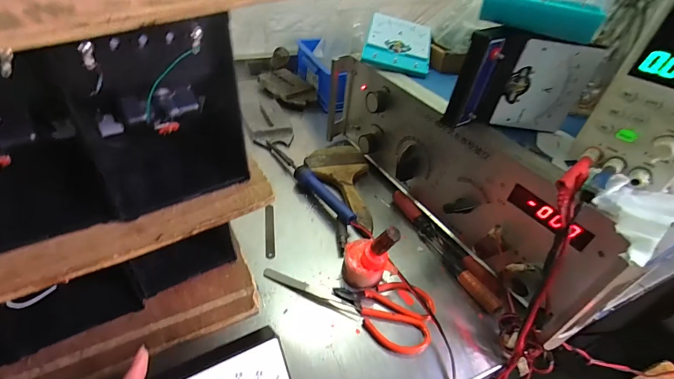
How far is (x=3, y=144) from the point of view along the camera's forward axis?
0.195 meters

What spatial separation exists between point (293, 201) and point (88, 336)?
0.910 ft

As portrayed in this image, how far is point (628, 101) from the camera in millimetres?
282

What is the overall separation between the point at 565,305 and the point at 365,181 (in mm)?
317

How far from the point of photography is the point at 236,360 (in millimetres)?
231

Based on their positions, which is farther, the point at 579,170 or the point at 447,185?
the point at 447,185

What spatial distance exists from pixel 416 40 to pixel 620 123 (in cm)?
30.5

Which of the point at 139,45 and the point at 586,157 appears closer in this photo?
the point at 139,45

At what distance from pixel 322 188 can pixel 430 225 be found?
0.522ft

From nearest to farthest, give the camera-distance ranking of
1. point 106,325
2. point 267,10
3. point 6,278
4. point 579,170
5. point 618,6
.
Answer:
point 6,278
point 579,170
point 106,325
point 618,6
point 267,10

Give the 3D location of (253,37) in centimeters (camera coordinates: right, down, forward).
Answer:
(-19.2, -34.6, 76.2)

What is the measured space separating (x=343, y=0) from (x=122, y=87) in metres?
0.718

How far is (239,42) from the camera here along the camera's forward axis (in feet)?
2.502

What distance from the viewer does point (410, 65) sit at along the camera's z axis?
48.3cm

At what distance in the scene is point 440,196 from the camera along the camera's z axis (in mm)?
447

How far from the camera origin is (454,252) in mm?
435

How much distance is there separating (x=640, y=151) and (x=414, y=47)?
0.312 m

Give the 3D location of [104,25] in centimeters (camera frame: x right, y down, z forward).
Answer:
(-9.8, -6.9, 13.9)

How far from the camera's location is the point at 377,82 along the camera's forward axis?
500mm

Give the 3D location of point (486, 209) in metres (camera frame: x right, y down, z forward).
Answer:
(0.172, 0.024, 0.392)

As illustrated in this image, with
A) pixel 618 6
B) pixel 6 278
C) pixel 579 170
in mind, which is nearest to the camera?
pixel 6 278

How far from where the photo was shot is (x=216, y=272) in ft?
1.235
